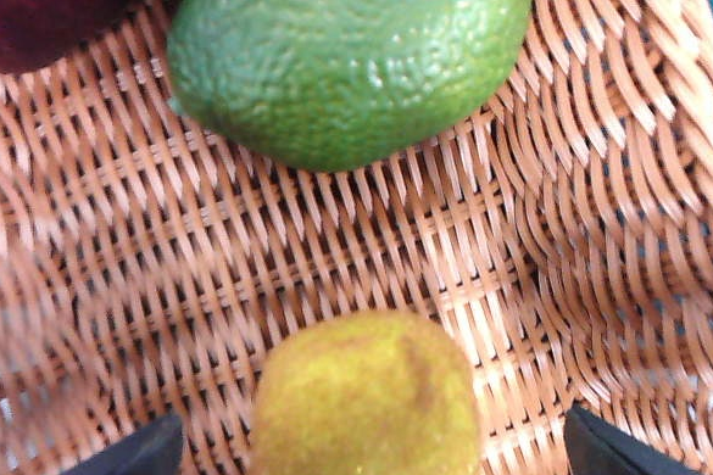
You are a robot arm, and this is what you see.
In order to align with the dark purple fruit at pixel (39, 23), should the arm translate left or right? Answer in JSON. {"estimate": "left"}
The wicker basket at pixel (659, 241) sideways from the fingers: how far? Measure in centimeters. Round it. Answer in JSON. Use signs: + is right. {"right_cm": 6}
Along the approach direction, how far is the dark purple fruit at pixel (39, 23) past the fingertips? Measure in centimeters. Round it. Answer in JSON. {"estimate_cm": 3}
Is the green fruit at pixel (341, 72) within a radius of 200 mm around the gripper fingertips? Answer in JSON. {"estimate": true}
